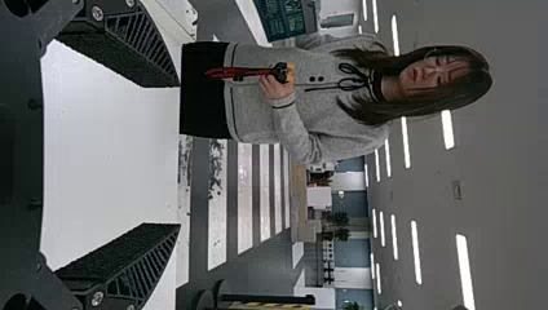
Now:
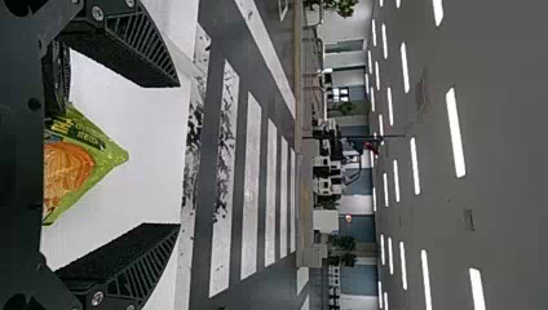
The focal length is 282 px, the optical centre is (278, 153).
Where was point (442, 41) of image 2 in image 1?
[433, 13]
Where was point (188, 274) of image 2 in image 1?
[186, 248]
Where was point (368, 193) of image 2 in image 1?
[360, 169]
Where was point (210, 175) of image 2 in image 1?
[203, 152]
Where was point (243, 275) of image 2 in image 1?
[240, 250]
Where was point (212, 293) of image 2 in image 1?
[211, 267]
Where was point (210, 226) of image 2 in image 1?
[205, 202]
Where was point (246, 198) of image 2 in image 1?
[240, 175]
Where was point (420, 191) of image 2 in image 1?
[410, 165]
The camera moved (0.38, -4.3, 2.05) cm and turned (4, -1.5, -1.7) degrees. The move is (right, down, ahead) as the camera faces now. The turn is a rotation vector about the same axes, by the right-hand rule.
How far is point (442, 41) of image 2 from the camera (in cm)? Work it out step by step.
Match in image 1: (433, 13)
Lens distortion: small
Corrected for the turn = (433, 13) rotated by (-4, 1.5, 1.7) degrees = (442, 40)
Parallax in y = 40 - 41 = -1 px, too small to triangulate
Estimated depth ≈ 438.9 cm
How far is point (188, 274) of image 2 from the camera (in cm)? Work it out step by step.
Match in image 1: (186, 248)
Lens distortion: small
Corrected for the turn = (186, 248) rotated by (-4, 1.5, 1.7) degrees = (189, 267)
Parallax in y = 267 - 274 = -7 px, too small to triangulate
Estimated depth ≈ 206.8 cm
